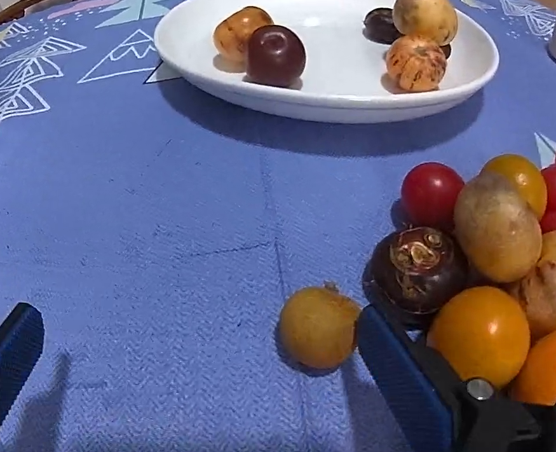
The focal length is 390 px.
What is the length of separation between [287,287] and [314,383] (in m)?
0.041

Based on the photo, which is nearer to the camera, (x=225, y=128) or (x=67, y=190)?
(x=67, y=190)

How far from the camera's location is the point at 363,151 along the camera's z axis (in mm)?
209

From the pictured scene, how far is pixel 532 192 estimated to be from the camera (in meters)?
0.149

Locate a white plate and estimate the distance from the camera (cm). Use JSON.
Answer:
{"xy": [333, 99], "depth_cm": 17.7}

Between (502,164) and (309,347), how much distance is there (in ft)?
0.389

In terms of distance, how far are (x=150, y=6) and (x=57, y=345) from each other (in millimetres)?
381

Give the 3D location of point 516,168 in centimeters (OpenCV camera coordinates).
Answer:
(11.1, -2.3, 15.4)

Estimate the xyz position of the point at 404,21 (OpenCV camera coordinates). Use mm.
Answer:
(90, -131, 226)

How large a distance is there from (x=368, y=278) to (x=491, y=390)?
89 millimetres

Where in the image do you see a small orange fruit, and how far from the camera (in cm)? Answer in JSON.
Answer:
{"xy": [318, 335], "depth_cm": 12.2}

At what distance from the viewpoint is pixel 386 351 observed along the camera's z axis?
98 millimetres

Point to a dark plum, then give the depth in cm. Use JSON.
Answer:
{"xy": [276, 56], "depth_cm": 21.1}

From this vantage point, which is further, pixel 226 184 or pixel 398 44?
pixel 398 44

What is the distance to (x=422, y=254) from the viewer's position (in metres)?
0.141

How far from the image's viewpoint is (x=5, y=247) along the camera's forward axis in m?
0.164

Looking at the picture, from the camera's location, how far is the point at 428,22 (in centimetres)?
21.5

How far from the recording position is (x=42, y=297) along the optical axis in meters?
0.147

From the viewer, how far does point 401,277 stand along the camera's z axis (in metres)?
0.138
